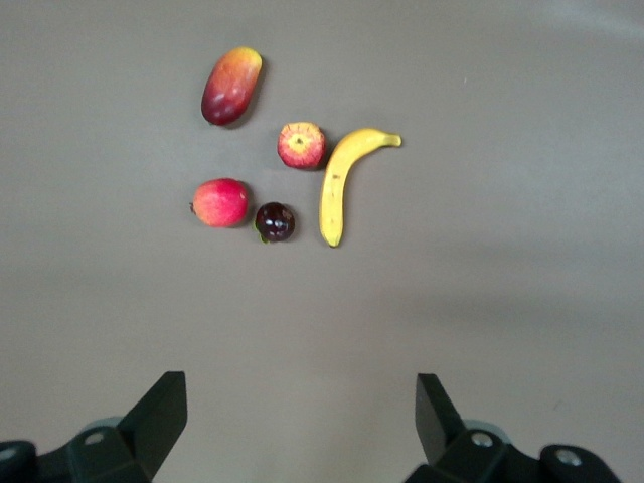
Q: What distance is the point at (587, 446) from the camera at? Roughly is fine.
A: about 0.62 m
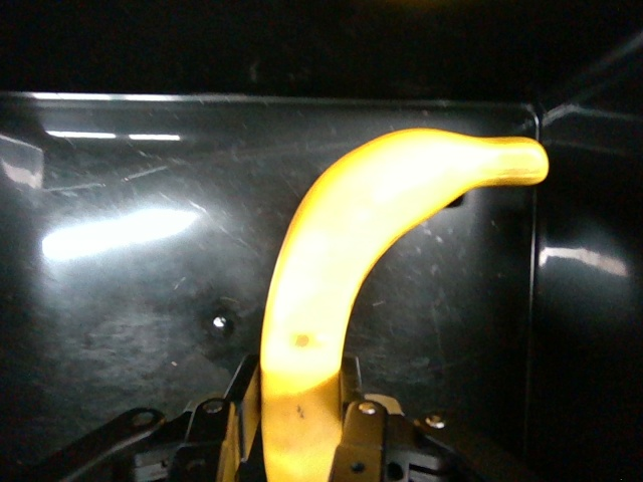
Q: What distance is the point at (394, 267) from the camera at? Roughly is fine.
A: about 0.19 m
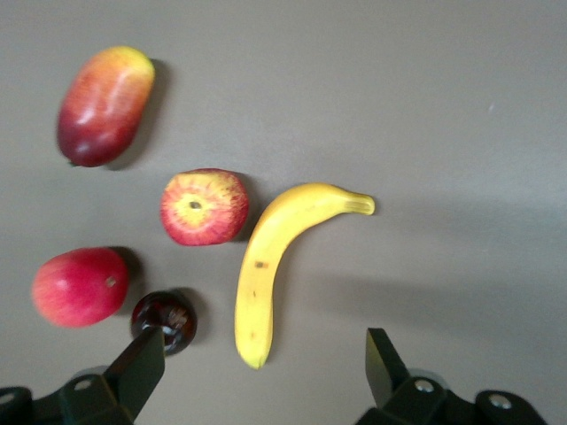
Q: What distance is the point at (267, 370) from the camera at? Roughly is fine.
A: about 0.34 m
